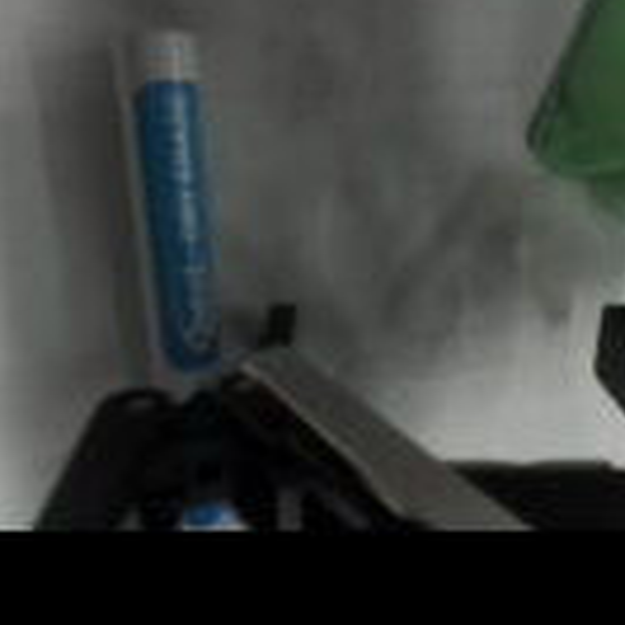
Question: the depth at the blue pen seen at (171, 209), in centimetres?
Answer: 13.6 centimetres.

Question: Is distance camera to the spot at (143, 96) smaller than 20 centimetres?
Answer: Yes.

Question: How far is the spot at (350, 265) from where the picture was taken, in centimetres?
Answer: 16.3 centimetres.

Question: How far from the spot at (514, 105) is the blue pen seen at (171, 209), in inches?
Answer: 4.1 inches.

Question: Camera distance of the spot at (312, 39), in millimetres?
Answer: 145 millimetres.

